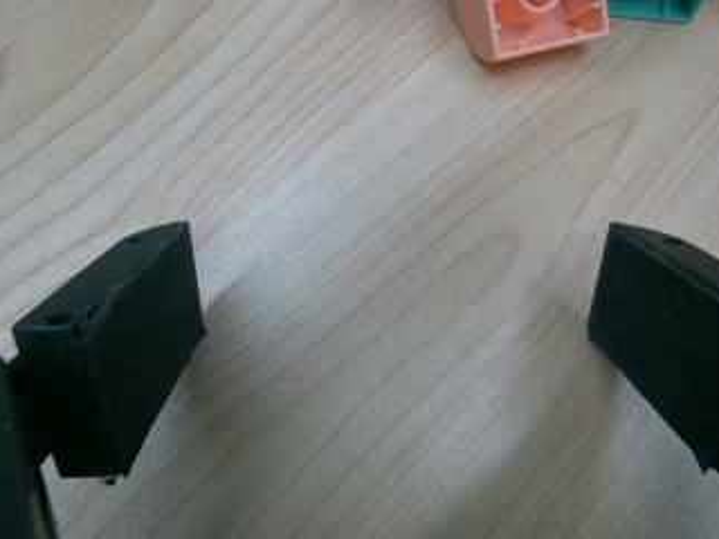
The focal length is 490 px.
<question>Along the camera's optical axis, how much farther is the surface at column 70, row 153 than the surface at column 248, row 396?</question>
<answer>Approx. 0.023 meters.</answer>
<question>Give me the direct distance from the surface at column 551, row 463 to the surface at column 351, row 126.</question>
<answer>Approx. 0.087 meters.</answer>
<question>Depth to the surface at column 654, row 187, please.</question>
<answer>Approx. 0.114 meters.</answer>
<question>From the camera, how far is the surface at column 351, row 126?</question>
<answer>Approx. 0.121 meters.</answer>
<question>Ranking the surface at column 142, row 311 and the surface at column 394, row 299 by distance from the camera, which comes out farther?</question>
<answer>The surface at column 394, row 299.</answer>
